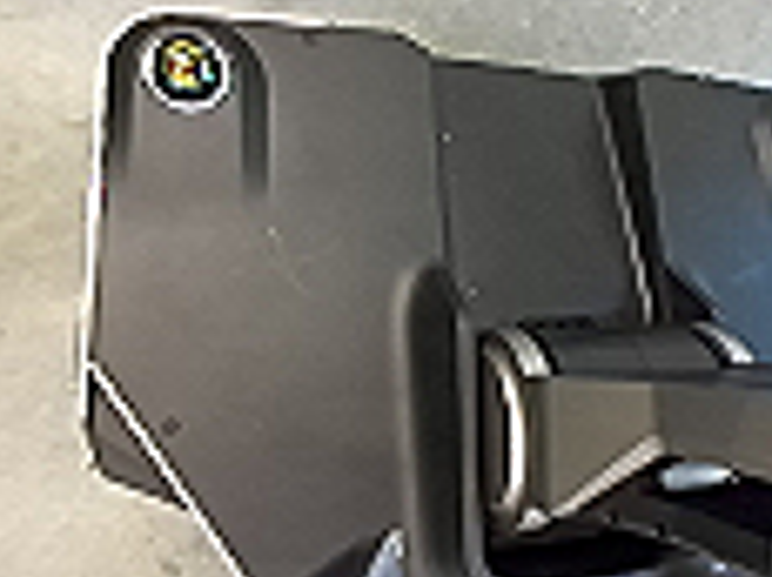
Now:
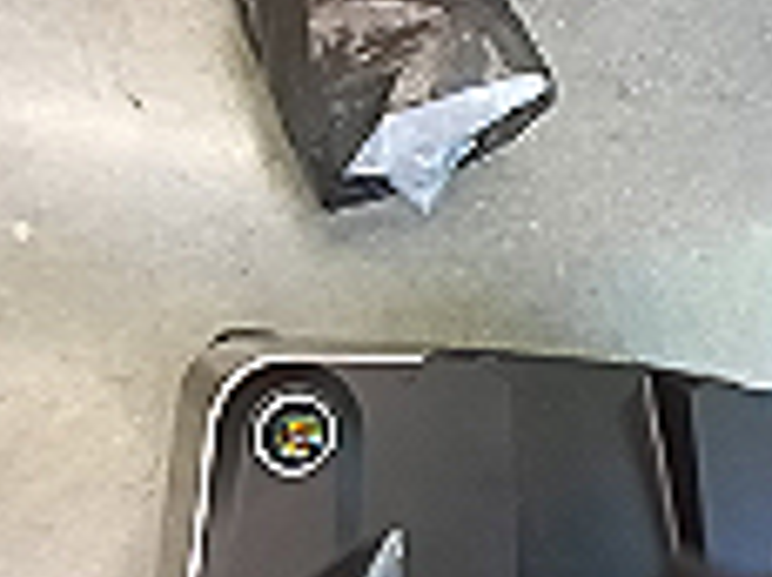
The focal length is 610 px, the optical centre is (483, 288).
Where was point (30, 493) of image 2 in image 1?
[4, 252]
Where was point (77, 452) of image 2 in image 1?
[42, 214]
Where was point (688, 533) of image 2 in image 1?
[641, 216]
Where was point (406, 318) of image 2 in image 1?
hidden
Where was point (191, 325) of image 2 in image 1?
hidden
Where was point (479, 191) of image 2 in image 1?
out of view
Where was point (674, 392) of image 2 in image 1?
[620, 75]
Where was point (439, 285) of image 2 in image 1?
hidden
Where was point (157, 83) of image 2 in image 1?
out of view
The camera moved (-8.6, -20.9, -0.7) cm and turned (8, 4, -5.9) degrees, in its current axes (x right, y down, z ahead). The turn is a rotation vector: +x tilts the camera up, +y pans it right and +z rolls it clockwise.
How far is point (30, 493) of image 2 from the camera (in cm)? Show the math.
In image 1: (4, 252)
Lens distortion: small
Without the rotation = (4, 252) rotated by (-8, -4, 5.9) degrees = (-64, 283)
Disparity in y = 283 − 493 = -210 px
Pixels from centre = 283 − 288 = -5 px
Depth = (focal length × move down − pixels from centre × move ahead) ÷ disparity = (610 × (-20.9) − (-5) × (-0.7)) ÷ (-210) = (-12749 − 3.5) ÷ (-210) = -12752.5 ÷ (-210) = 60.7 cm
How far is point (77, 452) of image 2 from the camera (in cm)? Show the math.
In image 1: (42, 214)
Lens distortion: small
Without the rotation = (42, 214) rotated by (-8, -4, 5.9) degrees = (-14, 249)
Disparity in y = 249 − 452 = -203 px
Pixels from centre = 249 − 288 = -39 px
Depth = (focal length × move down − pixels from centre × move ahead) ÷ disparity = (610 × (-20.9) − (-39) × (-0.7)) ÷ (-203) = (-12749 − 27.3) ÷ (-203) = -12776.3 ÷ (-203) = 62.9 cm
